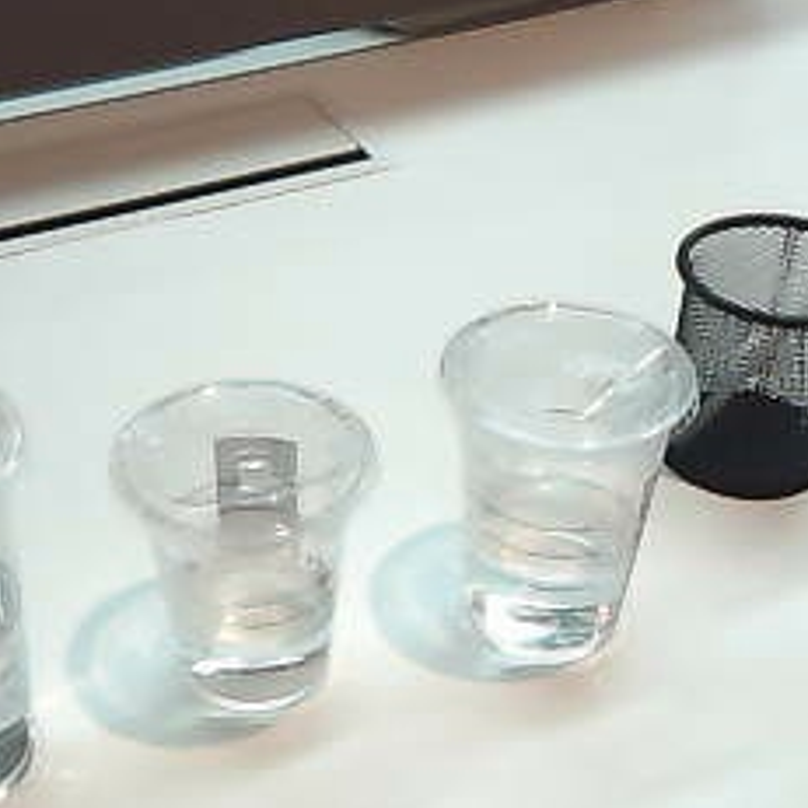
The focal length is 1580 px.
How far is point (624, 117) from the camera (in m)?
1.027
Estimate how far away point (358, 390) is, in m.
0.793
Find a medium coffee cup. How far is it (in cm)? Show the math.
Pixel: (557, 480)
Edge pixels: (559, 301), (603, 645)
Span in the image = √((603 − 559)² + (645 − 301)²) = 347 px
Physical span ≈ 14.0 cm
Depth = focal length × physical span / span in the image = 1580 × 14.0 / 347 = 63.7 cm
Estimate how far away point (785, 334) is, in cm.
67.7
